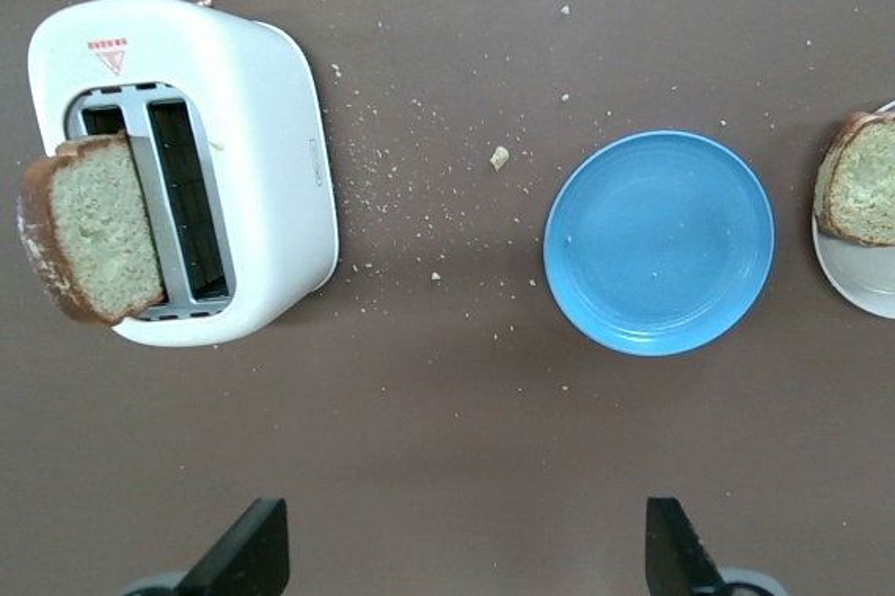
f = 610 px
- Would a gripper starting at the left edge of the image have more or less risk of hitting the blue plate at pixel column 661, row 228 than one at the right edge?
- less
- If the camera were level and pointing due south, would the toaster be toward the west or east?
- east
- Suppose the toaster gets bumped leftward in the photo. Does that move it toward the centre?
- no
